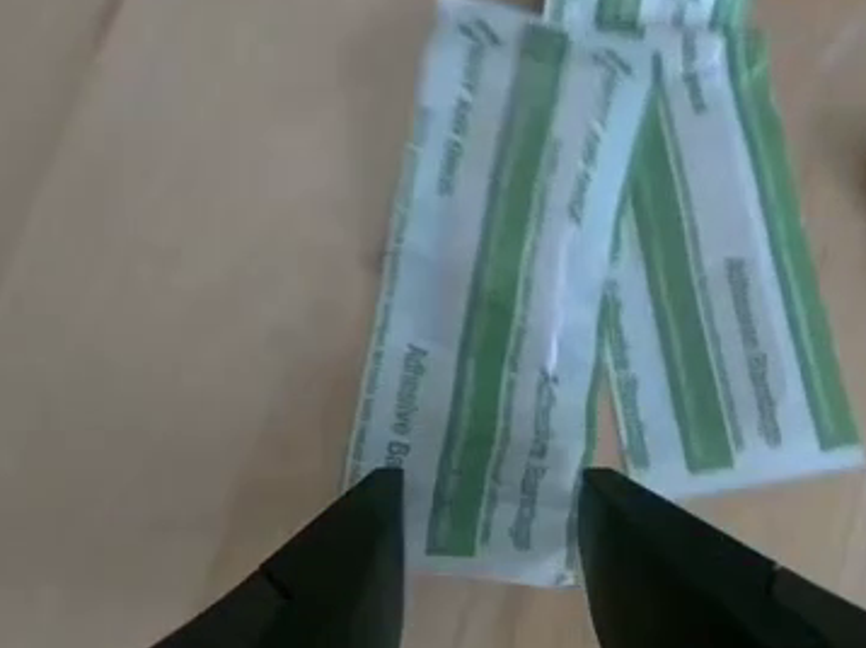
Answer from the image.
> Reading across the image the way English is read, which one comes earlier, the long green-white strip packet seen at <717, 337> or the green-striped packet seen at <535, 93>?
the green-striped packet
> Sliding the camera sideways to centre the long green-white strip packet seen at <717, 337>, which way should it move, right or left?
right
